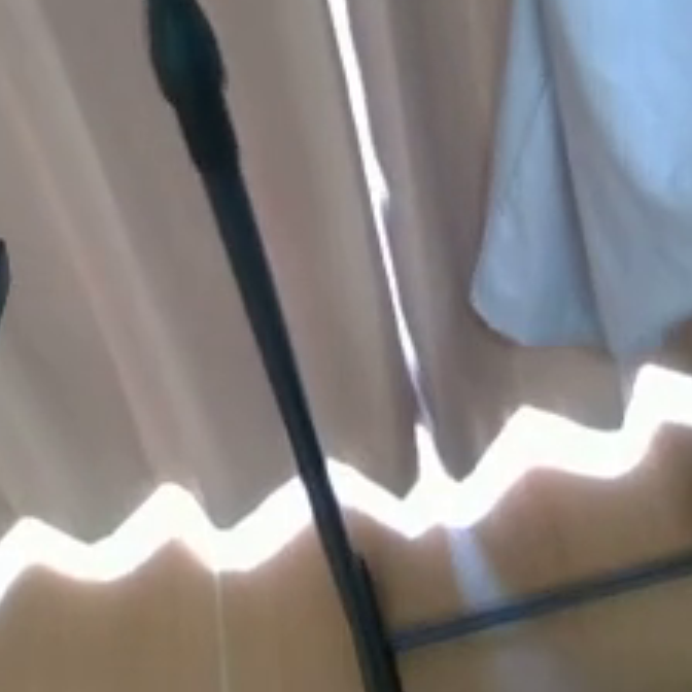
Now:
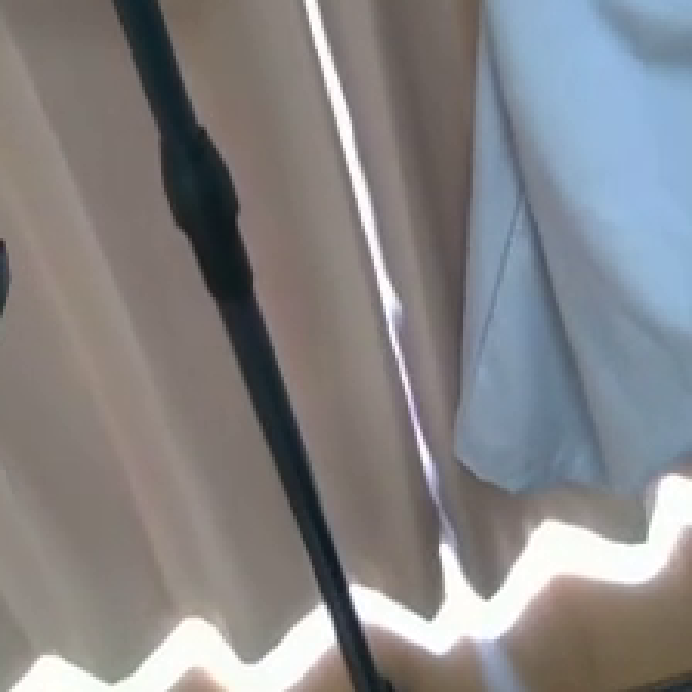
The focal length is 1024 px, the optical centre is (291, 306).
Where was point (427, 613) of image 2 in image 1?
[400, 491]
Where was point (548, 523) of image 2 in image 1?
[525, 409]
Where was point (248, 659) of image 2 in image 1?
[223, 525]
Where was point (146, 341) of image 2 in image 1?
[130, 218]
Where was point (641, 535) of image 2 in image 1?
[616, 423]
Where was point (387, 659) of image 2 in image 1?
[362, 540]
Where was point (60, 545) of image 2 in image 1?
[42, 418]
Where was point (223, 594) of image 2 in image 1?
[200, 460]
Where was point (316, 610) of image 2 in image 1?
[293, 485]
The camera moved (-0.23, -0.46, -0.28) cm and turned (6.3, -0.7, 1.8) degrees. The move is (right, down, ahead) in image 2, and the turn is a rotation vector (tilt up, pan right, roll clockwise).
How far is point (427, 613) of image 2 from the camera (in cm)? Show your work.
Match in image 1: (400, 491)
Lens distortion: small
Corrected for the turn = (400, 491) rotated by (-6.3, 0.7, -1.8) degrees = (423, 607)
Shift in y = 607 - 613 = -6 px, too small to triangulate
Estimated depth ≈ 121.6 cm
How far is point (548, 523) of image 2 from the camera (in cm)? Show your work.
Match in image 1: (525, 409)
Lens distortion: small
Corrected for the turn = (525, 409) rotated by (-6.3, 0.7, -1.8) degrees = (547, 517)
Shift in y = 517 - 523 = -6 px, too small to triangulate
Estimated depth ≈ 120.8 cm
